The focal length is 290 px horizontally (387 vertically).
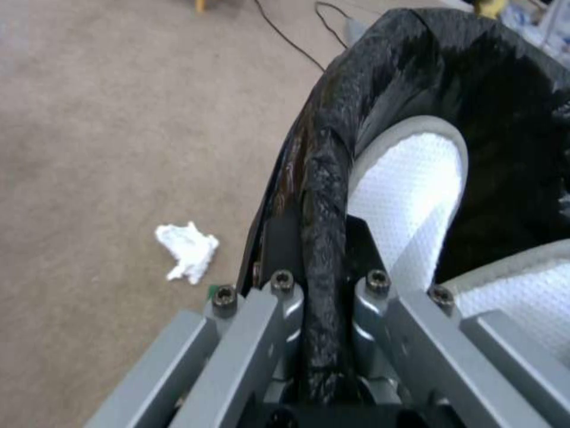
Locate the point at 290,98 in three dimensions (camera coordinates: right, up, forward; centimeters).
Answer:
(2.3, 29.3, 101.0)

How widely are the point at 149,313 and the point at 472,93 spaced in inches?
19.83

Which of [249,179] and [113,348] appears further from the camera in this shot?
[249,179]

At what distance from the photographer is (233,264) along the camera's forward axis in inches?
23.25

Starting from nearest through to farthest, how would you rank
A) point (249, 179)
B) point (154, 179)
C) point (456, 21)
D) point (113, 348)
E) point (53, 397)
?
point (456, 21) < point (53, 397) < point (113, 348) < point (154, 179) < point (249, 179)

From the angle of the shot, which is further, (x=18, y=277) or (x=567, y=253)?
(x=18, y=277)

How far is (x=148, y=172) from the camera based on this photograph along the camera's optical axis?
660 millimetres

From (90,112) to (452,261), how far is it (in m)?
0.802

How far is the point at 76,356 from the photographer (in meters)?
0.431

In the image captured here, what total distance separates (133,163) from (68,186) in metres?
0.128

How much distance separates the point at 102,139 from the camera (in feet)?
2.205

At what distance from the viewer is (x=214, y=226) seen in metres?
0.630

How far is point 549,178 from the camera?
0.585 feet

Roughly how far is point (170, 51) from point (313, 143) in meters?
1.014

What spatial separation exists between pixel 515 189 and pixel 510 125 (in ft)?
0.123

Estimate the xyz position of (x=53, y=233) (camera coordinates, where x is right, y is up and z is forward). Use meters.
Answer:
(-0.415, -0.030, 0.521)

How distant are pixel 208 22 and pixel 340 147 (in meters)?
1.230

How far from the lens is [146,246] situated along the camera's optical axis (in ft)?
1.837

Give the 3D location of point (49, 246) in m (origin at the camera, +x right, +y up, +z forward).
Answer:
(-0.409, -0.047, 0.506)

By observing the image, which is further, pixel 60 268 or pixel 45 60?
pixel 45 60

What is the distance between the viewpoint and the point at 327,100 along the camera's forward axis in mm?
114

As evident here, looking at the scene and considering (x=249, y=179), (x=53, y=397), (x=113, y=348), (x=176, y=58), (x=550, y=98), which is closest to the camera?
(x=550, y=98)

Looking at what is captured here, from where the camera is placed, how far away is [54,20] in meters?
0.878
